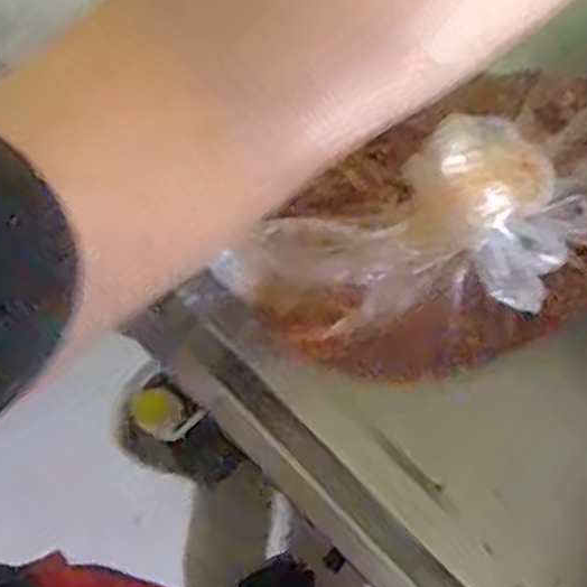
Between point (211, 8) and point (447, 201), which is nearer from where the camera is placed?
point (211, 8)

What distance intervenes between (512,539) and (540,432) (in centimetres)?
5.1

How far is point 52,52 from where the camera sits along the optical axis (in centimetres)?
26.8

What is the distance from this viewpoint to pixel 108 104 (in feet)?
0.888

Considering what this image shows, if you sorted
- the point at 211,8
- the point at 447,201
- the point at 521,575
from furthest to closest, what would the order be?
the point at 521,575
the point at 447,201
the point at 211,8

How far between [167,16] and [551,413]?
0.250 meters

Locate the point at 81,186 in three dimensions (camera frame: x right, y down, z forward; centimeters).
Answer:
(-6.3, -3.2, 27.3)

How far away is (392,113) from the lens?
0.932 feet

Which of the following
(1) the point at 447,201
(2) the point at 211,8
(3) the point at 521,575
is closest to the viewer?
(2) the point at 211,8

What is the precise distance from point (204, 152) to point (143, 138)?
1.8 centimetres

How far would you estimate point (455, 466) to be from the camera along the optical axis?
41.3 centimetres

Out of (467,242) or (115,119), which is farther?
(467,242)

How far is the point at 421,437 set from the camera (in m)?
0.421

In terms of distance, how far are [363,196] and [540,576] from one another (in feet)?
0.620

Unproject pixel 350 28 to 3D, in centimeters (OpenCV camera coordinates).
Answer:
(1.7, -7.7, 26.4)

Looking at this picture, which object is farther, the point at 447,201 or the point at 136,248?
the point at 447,201

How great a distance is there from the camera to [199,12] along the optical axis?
266mm

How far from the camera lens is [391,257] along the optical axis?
0.355 metres

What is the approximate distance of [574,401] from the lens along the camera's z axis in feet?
1.313

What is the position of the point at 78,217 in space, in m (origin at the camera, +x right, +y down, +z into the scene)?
(-0.064, -0.022, 0.273)

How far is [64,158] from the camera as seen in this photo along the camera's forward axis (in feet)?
0.893

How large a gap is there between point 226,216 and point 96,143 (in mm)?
44

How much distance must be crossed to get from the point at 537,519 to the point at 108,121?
260mm
